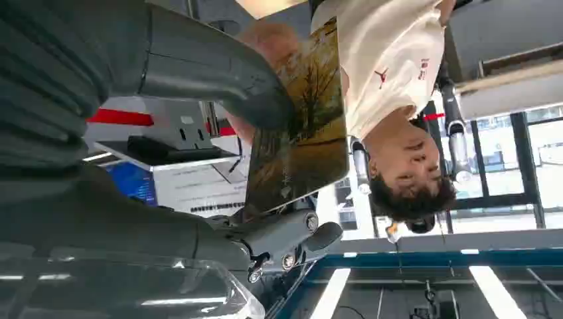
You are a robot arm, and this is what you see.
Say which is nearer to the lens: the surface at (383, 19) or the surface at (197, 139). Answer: surface at (383, 19)
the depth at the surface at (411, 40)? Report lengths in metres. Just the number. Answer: 0.740
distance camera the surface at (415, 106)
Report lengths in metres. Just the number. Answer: 0.856
